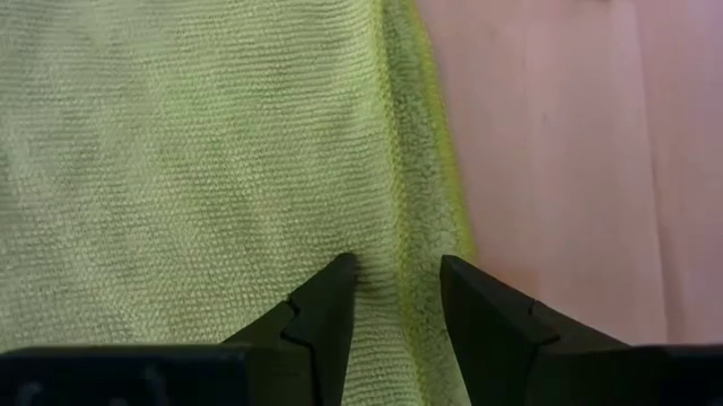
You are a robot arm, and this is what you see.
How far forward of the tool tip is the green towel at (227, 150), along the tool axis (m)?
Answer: approximately 0.011 metres
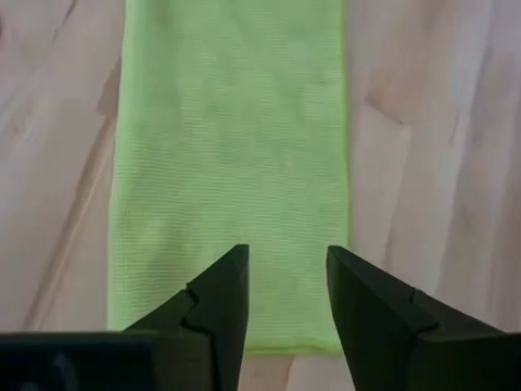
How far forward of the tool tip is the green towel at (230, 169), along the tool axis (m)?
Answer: approximately 0.106 metres
